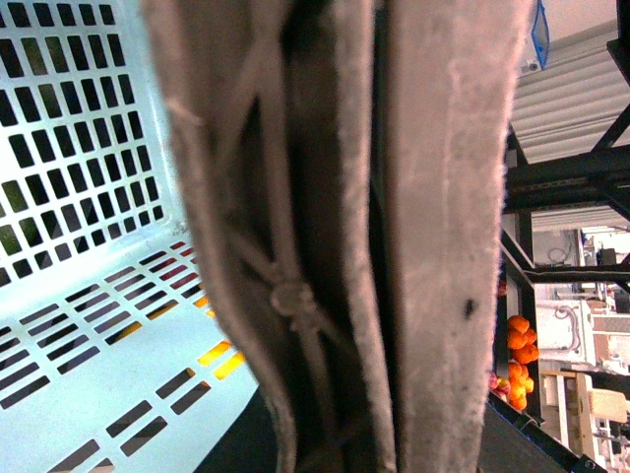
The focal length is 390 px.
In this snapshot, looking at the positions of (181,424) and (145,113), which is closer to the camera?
(181,424)

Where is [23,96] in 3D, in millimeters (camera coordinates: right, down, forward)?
(-184, -92, 245)

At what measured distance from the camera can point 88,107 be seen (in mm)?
277

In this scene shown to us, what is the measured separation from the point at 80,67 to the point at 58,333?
0.184 metres

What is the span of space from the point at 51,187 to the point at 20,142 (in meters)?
0.035

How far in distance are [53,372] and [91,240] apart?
0.347ft

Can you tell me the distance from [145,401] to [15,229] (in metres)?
0.151

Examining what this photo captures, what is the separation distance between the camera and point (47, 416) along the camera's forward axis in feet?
0.714

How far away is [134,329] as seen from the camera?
10.68 inches

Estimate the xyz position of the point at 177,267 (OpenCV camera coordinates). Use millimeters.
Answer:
(-110, 21, 315)

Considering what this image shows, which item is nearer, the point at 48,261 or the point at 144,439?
the point at 144,439

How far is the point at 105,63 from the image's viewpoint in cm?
27.7

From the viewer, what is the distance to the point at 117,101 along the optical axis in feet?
0.955

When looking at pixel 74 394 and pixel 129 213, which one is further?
pixel 129 213

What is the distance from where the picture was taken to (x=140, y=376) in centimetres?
23.9

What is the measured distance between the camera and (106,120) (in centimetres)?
29.0

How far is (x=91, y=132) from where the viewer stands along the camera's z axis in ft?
0.930

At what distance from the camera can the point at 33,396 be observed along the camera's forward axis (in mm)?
227

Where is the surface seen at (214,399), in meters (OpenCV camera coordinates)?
(-0.058, 0.091, 0.227)

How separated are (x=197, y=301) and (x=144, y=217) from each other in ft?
0.324

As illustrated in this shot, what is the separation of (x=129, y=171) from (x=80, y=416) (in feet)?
0.600
